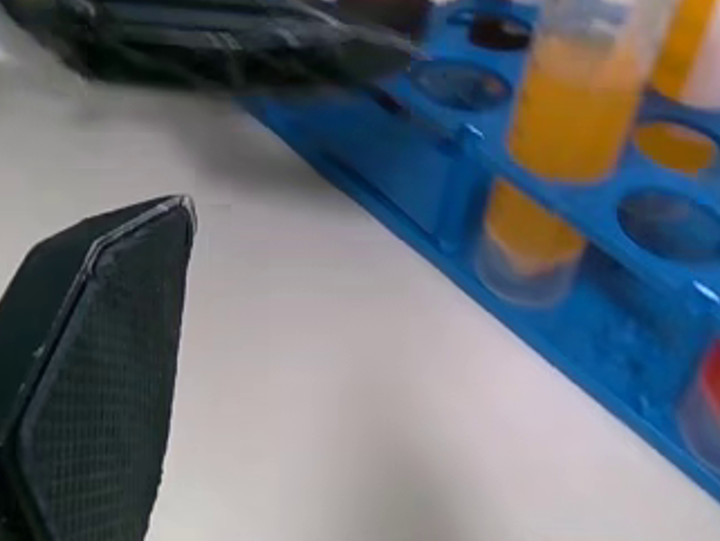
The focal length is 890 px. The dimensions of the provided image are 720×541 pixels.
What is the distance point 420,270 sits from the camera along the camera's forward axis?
250mm

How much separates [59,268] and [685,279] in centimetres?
14.6

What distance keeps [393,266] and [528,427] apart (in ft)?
0.199

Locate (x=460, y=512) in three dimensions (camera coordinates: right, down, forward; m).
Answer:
(0.022, 0.052, 0.196)

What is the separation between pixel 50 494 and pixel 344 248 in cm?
18.8

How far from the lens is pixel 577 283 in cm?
24.1

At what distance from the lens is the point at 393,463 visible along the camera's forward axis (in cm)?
20.3

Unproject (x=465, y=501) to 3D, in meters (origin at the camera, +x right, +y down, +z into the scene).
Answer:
(0.023, 0.050, 0.199)

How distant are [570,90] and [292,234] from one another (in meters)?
0.092

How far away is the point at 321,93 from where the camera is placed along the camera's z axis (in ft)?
0.647

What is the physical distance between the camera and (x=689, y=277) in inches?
7.43

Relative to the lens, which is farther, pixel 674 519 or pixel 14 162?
pixel 14 162

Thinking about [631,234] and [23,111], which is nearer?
[631,234]

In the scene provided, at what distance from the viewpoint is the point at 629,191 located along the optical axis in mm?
211

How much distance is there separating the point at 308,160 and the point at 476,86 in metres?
0.062

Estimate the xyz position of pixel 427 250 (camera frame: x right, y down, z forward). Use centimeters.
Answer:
(1.9, -0.6, 24.8)

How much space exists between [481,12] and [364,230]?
0.256 ft

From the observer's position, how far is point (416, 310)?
0.784 ft

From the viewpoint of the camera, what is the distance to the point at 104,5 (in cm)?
19.1

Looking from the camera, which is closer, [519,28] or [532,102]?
[532,102]

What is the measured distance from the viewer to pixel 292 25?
0.186 meters
